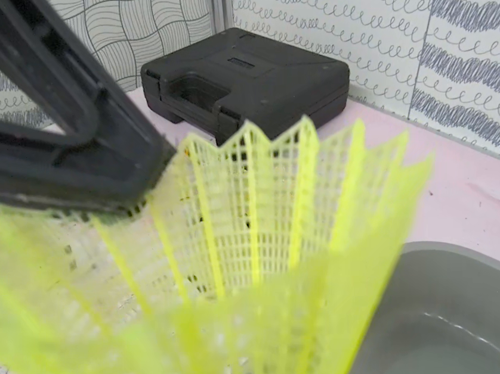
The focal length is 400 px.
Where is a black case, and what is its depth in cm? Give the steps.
Position in the image: (234, 79)
Edge pixels: (144, 93), (349, 73)
Apparent size = sqrt((349 - 144)^2 + (93 - 73)^2) = 206 px
Physical size: about 27.5 cm
Distance = focal length * physical size / apparent size = 400 * 27.5 / 206 = 53.4 cm
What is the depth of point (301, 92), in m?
0.472
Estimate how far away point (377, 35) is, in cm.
54.3
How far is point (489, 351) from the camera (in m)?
0.297
